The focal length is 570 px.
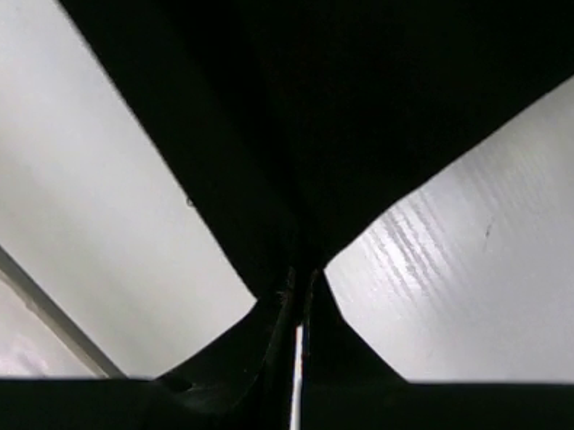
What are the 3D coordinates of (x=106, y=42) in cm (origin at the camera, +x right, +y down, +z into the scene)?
(-7.0, -6.8, 22.7)

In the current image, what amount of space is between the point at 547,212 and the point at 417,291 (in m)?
0.068

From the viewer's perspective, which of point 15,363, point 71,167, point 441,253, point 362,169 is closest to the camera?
point 362,169

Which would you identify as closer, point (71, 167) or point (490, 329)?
point (490, 329)

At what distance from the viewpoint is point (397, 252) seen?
249 millimetres

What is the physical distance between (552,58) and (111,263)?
234mm

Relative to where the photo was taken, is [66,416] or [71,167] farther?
[71,167]

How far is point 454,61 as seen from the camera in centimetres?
19.1

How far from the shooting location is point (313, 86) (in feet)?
0.681

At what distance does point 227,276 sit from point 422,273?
9.7 cm

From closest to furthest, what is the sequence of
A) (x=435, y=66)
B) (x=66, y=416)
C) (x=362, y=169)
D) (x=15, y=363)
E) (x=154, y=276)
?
(x=66, y=416), (x=435, y=66), (x=362, y=169), (x=154, y=276), (x=15, y=363)

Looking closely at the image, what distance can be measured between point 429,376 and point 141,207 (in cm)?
16.6

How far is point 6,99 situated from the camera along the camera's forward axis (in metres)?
0.267

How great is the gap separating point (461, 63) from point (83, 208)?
0.196 m

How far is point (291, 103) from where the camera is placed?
0.212 meters

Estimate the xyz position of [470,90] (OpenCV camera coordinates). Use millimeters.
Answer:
(64, -43, 195)

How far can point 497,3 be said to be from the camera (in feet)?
0.580

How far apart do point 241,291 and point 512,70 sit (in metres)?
0.168

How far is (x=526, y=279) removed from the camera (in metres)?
0.237

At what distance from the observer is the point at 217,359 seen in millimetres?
87

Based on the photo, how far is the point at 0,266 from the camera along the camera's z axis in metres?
0.338

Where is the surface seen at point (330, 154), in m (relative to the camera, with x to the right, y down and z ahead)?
(0.017, -0.023, 0.218)
